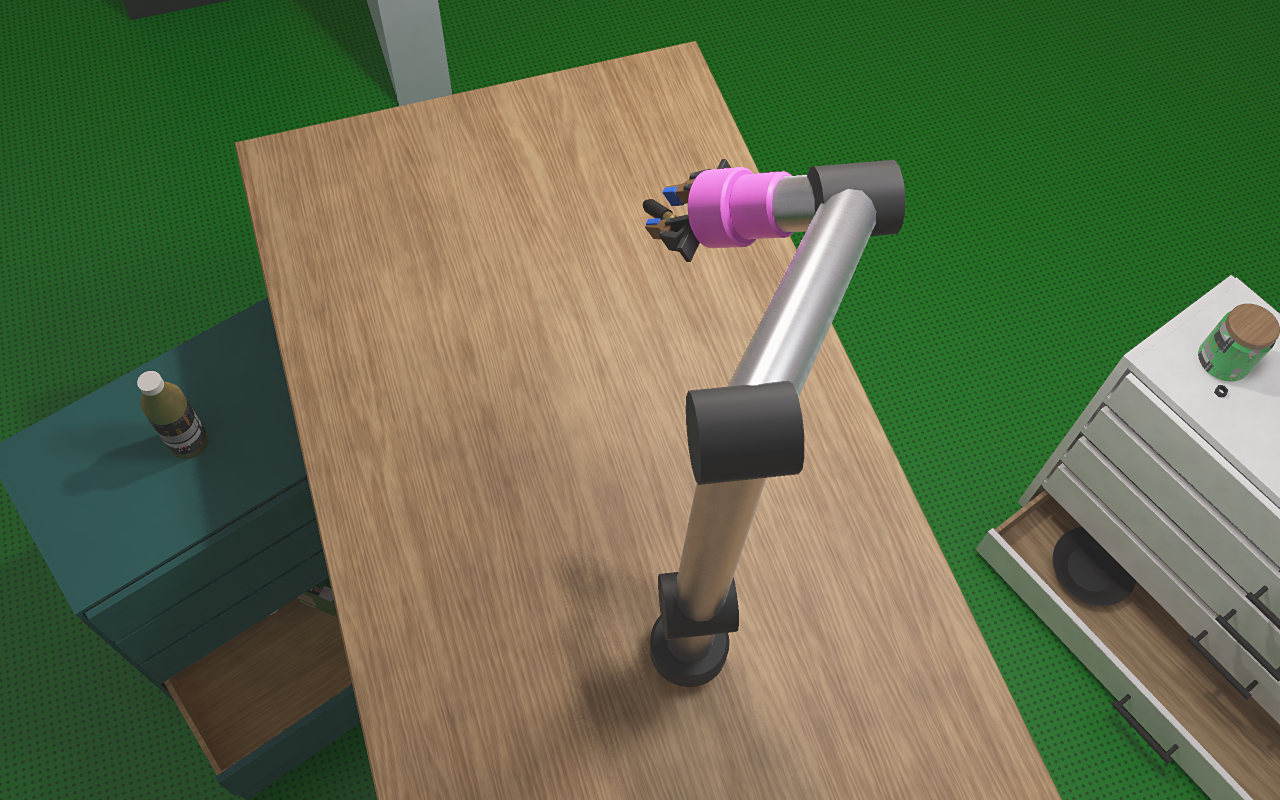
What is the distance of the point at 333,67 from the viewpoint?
2777 mm

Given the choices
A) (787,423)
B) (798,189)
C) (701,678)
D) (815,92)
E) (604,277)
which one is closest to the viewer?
(787,423)

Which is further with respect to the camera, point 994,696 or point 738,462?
point 994,696

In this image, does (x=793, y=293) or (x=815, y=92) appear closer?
(x=793, y=293)

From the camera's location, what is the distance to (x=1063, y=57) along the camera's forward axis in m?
2.859

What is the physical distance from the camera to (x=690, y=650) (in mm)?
1274

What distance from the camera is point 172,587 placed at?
5.455 ft

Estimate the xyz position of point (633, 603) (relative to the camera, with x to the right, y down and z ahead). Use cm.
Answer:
(-0.7, 23.3, 137.6)

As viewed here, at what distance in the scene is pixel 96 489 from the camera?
5.481 ft

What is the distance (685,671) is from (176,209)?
177.6cm

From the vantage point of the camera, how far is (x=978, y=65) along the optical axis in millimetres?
2838

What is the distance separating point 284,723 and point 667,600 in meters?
1.006

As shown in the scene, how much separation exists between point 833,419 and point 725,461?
27.80 inches

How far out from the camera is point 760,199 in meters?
1.097

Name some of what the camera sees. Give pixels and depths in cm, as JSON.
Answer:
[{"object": "plug", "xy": [657, 210], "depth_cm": 120.0}]

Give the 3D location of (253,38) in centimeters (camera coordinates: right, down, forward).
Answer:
(-90.4, -84.5, 281.4)

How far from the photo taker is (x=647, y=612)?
137.2 centimetres

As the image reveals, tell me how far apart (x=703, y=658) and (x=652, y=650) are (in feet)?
0.185
